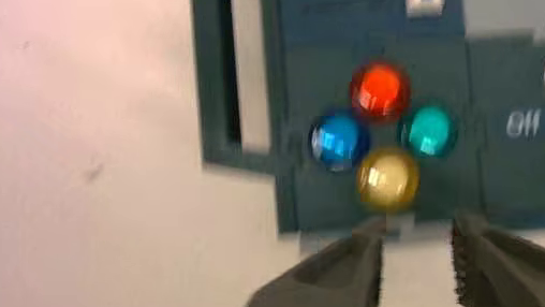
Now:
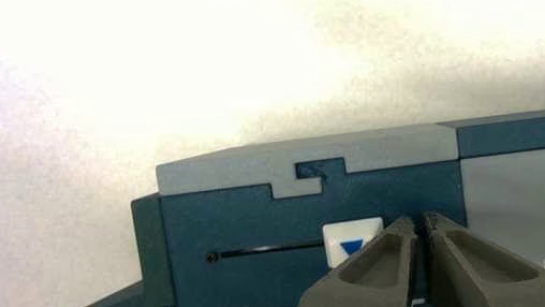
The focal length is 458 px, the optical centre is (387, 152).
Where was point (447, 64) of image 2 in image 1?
out of view
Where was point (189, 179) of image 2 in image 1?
out of view
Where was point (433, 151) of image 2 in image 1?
out of view
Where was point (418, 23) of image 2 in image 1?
out of view
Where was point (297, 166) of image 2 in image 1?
out of view
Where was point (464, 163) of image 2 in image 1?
out of view
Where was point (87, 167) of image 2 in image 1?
out of view
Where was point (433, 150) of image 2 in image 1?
out of view
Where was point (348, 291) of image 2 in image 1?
on the gripper
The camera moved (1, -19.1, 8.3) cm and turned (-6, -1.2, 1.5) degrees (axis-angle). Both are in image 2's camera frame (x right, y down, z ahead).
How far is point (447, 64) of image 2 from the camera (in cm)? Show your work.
Match in image 1: out of view, so can't triangulate
Depth by eye ~ 23.0 cm
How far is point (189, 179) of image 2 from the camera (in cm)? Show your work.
Match in image 1: out of view, so can't triangulate
Depth by eye ~ 14.8 cm
